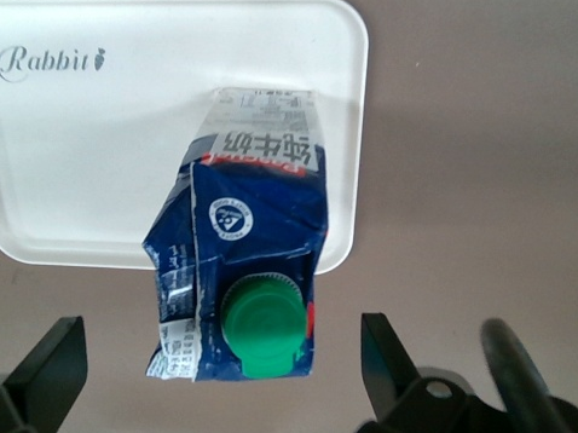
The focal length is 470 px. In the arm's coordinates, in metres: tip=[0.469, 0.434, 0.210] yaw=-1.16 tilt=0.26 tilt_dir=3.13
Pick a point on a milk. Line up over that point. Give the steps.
Milk: at (246, 221)
Going straight down, the gripper lands at: (223, 322)
Error right in the picture ≈ 0.006 m
Error up in the picture ≈ 0.028 m
Picture right, in the arm's axes = (cos(yaw), sin(yaw)) = (cos(-1.16), sin(-1.16)) = (0.399, -0.917)
Picture up, in the arm's axes = (-sin(yaw), cos(yaw)) = (0.917, 0.399)
Move = error right * picture right + error up * picture up = 0.006 * (0.399, -0.917) + 0.028 * (0.917, 0.399) = (0.028, 0.006) m
New position = tip + move = (0.469, 0.434) + (0.028, 0.006) = (0.497, 0.440) m
Length of the move = sqrt(0.028^2 + 0.006^2) = 0.029 m
Lined up already (within 0.02 m)? 0.029 >= 0.02, so no
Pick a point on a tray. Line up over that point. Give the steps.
Tray: at (82, 162)
Going straight down, the gripper lands at: (223, 322)
Error right in the picture ≈ -0.147 m
Error up in the picture ≈ -0.023 m (measured in the arm's xy plane; from this camera angle, the point appears above the landing spot)
Picture right, in the arm's axes = (cos(yaw), sin(yaw)) = (cos(-1.16), sin(-1.16)) = (0.399, -0.917)
Picture up, in the arm's axes = (-sin(yaw), cos(yaw)) = (0.917, 0.399)
Move = error right * picture right + error up * picture up = -0.147 * (0.399, -0.917) + (-0.023) * (0.917, 0.399) = (-0.080, 0.126) m
New position = tip + move = (0.469, 0.434) + (-0.080, 0.126) = (0.389, 0.560) m
Length of the move = sqrt((-0.080)^2 + 0.126^2) = 0.149 m
Lined up already (within 0.02 m)? 0.149 >= 0.02, so no
